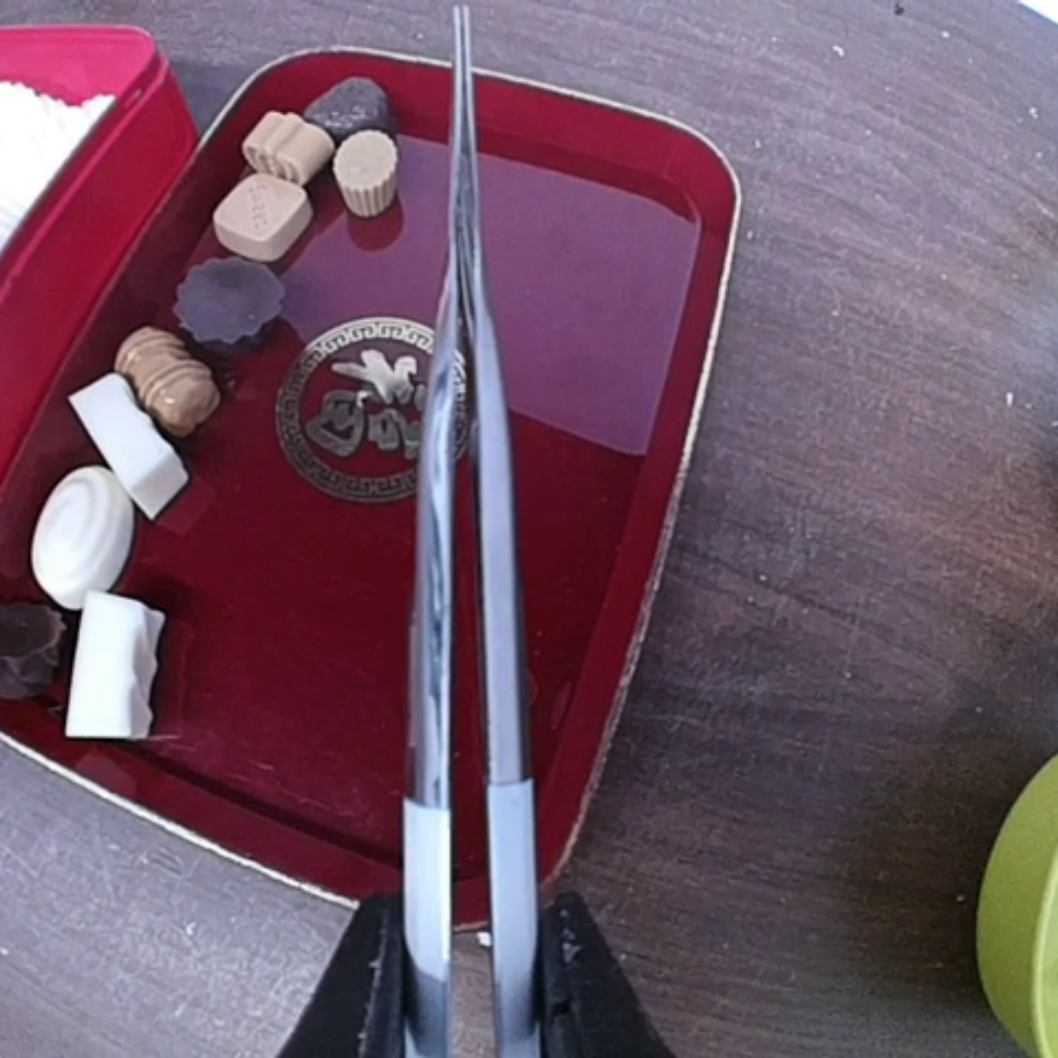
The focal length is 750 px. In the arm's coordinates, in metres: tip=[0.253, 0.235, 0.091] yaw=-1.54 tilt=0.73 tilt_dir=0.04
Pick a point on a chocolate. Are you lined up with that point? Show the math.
Chocolate: pixel (7, 644)
Spot straight below the gripper: (479, 854)
Gap right in the picture ~ -0.116 m
Gap up in the picture ~ 0.047 m
Picture right, in the arm's axes = (cos(yaw), sin(yaw)) = (cos(-1.54), sin(-1.54)) = (0.031, -1.000)
Picture up, in the arm's axes = (-sin(yaw), cos(yaw)) = (1.000, 0.031)
Move = gap right * picture right + gap up * picture up = -0.116 * (0.031, -1.000) + 0.047 * (1.000, 0.031) = (0.043, 0.117) m
Target = tip + move = (0.253, 0.235) + (0.043, 0.117) = (0.296, 0.352) m
Length of the move = sqrt(0.043**2 + 0.117**2) = 0.125 m
Lined up (within 0.02 m)? 0.125 >= 0.02, so no
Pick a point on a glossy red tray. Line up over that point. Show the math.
Glossy red tray: pixel (278, 563)
Spot straight below the gripper: (479, 854)
Gap right in the picture ~ -0.051 m
Gap up in the picture ~ 0.074 m
Picture right, in the arm's axes = (cos(yaw), sin(yaw)) = (cos(-1.54), sin(-1.54)) = (0.031, -1.000)
Picture up, in the arm's axes = (-sin(yaw), cos(yaw)) = (1.000, 0.031)
Move = gap right * picture right + gap up * picture up = -0.051 * (0.031, -1.000) + 0.074 * (1.000, 0.031) = (0.072, 0.053) m
Target = tip + move = (0.253, 0.235) + (0.072, 0.053) = (0.325, 0.288) m
Length of the move = sqrt(0.072**2 + 0.053**2) = 0.089 m
Lined up to begin with (within 0.02 m)? 0.089 >= 0.02, so no
